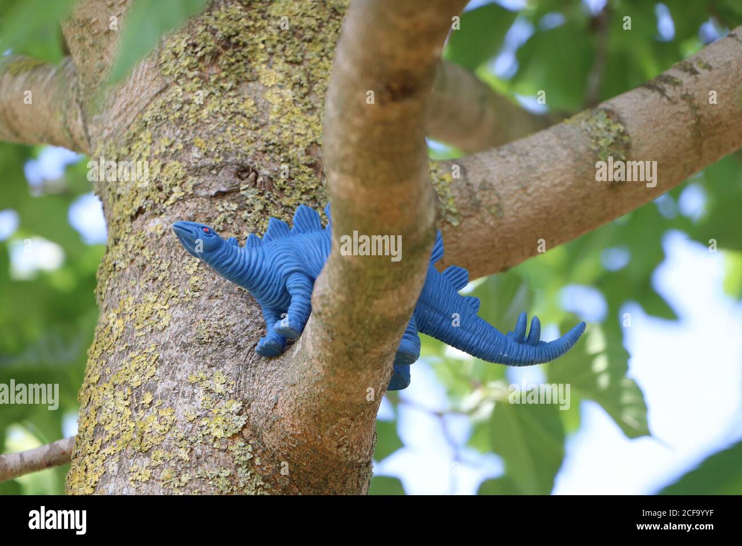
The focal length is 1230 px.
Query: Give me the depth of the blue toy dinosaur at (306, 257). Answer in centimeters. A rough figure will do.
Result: Somewhere near 49 centimeters.
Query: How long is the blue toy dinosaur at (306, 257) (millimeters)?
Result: Looks like 165 millimeters.
